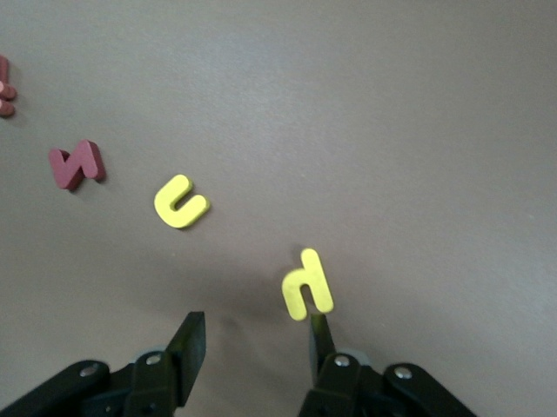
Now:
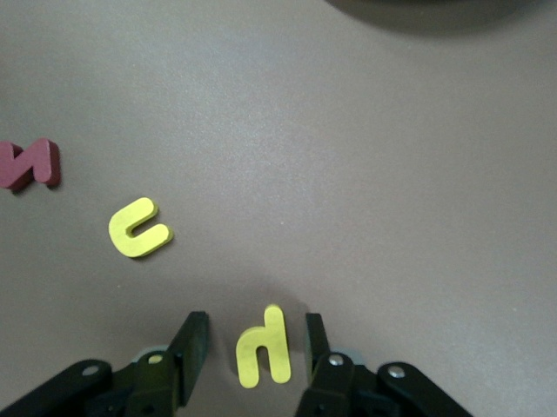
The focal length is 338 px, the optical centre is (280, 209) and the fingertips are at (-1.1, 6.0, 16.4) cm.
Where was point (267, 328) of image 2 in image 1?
[306, 269]
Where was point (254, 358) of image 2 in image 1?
[299, 295]
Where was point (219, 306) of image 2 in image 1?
[261, 257]
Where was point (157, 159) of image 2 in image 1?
[182, 139]
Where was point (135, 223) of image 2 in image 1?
[176, 198]
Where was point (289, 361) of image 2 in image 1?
[330, 294]
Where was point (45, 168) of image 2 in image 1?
[91, 165]
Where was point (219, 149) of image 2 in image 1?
[235, 119]
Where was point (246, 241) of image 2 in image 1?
[274, 196]
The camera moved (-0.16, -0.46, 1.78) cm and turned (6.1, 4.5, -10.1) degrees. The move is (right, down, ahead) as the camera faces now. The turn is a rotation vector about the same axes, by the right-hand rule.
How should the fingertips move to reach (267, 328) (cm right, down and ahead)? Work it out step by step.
Same point in image 1: (306, 269)
Lens distortion: small, but the shift is too small to rely on once the turn is undone
Estimated depth ≈ 15.2 cm
Right of the camera = (x - centre x) × depth / focal length = (267 - 280) × 15.2 / 338 = -0.6 cm
Down from the camera = (y - centre y) × depth / focal length = (328 - 209) × 15.2 / 338 = 5.4 cm
Offset = (right, down, depth) - fingertips = (-0.6, 5.4, 15.2) - (-1.1, 6.0, 16.4) = (0.5, -0.6, -1.2) cm
Is that point where the fingertips would close? yes
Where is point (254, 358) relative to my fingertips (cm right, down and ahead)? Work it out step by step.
Same point in image 1: (299, 295)
Lens distortion: small
Without the rotation = (299, 295) rotated by (-6.1, -4.5, 10.1) degrees = (254, 334)
Parallax in y = 334 - 358 = -24 px
Pixels from centre = 334 - 209 = 125 px
Depth = (focal length × move down - pixels from centre × move ahead) / parallax = (338 × (-0.46) - 125 × 1.78) / (-24) = (-155.48 - 222.5) / (-24) = -377.98 / (-24) = 15.7 cm
Right of the camera = (x - centre x) × depth / focal length = (254 - 280) × 15.7 / 338 = -1.2 cm
Down from the camera = (y - centre y) × depth / focal length = (358 - 209) × 15.7 / 338 = 6.9 cm
Offset = (right, down, depth) - fingertips = (-1.2, 6.9, 15.7) - (-1.1, 6.0, 16.4) = (-0.1, 0.9, -0.7) cm
Is that point where the fingertips would close? yes
